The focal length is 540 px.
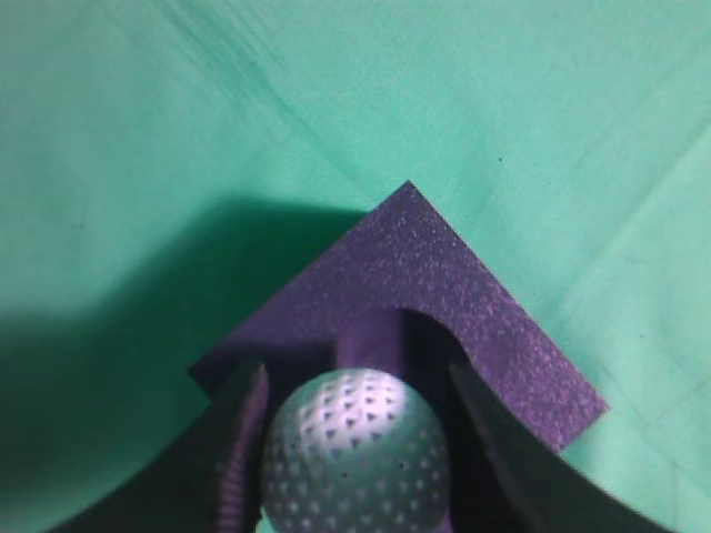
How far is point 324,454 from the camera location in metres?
0.099

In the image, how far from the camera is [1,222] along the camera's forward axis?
0.249 metres

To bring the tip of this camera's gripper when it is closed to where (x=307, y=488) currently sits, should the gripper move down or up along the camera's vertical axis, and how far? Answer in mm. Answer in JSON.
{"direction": "down", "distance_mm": 18}

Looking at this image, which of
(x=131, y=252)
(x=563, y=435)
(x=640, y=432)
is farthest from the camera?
(x=131, y=252)

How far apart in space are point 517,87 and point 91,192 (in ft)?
0.640

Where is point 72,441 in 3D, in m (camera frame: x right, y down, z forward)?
(-0.122, 0.084, 0.236)

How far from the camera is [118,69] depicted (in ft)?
0.831

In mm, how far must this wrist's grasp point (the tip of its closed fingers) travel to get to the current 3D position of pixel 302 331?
34

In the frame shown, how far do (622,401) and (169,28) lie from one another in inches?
10.10

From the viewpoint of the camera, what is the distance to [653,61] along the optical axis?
0.775 feet

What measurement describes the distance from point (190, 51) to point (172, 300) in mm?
114

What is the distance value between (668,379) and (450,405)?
0.163 metres

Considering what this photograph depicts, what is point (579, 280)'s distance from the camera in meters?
0.229

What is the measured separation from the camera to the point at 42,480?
23.5cm

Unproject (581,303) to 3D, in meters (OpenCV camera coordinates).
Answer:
(0.093, 0.024, 0.228)

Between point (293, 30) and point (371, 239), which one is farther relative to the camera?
point (293, 30)

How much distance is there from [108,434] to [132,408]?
15mm

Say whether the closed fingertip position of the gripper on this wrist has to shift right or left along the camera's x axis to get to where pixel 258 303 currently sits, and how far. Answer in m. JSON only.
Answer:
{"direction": "left", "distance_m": 0.042}

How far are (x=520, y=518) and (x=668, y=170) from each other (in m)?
0.209

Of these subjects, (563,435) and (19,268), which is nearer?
(563,435)

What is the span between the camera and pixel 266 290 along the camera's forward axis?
0.778 ft

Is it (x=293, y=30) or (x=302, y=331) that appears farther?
(x=293, y=30)

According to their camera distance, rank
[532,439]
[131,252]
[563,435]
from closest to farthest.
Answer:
[532,439] < [563,435] < [131,252]

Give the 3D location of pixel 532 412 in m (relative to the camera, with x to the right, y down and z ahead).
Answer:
(0.047, 0.044, 0.147)

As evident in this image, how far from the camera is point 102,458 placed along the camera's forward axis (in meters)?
0.234

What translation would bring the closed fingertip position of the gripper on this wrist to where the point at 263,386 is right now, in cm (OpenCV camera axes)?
(-1.7, 0.1, -1.7)

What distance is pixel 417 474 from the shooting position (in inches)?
3.95
